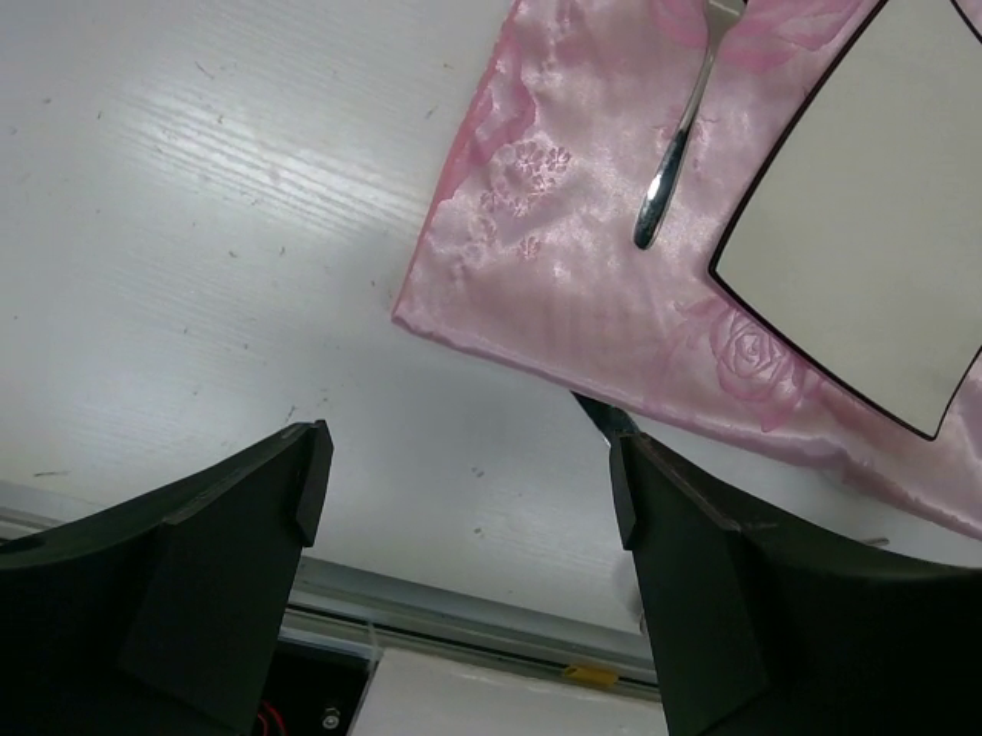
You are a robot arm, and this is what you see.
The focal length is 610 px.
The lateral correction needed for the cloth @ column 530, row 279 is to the right.
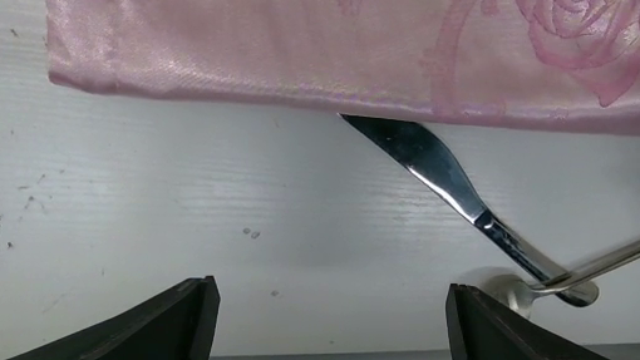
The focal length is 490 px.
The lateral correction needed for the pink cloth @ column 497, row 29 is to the right.
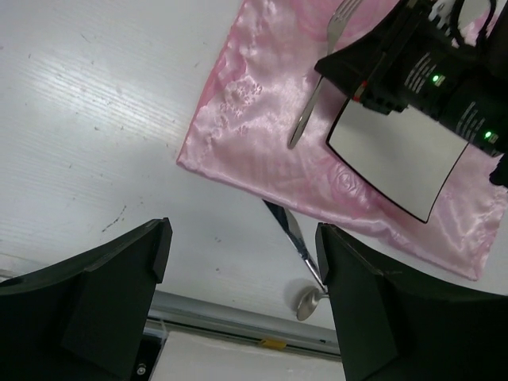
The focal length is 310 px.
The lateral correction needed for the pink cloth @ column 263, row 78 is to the right.
